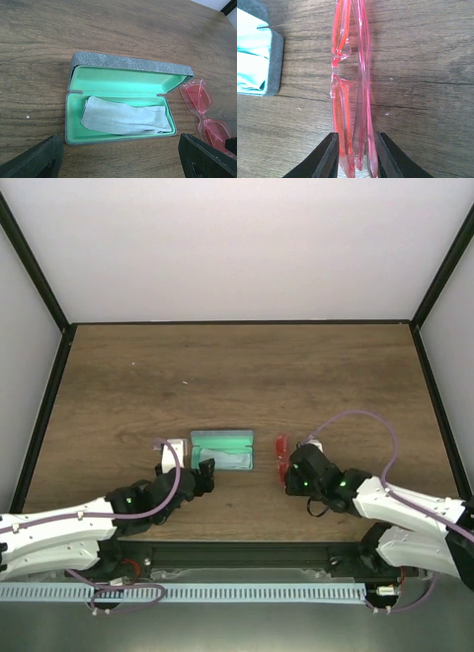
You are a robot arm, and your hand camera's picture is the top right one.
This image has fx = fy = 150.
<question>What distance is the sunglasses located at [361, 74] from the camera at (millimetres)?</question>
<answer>122 millimetres.</answer>
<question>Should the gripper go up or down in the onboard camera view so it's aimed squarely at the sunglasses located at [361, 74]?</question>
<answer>Up.</answer>
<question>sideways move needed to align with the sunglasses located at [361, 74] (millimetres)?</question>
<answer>Right by 3 millimetres.</answer>
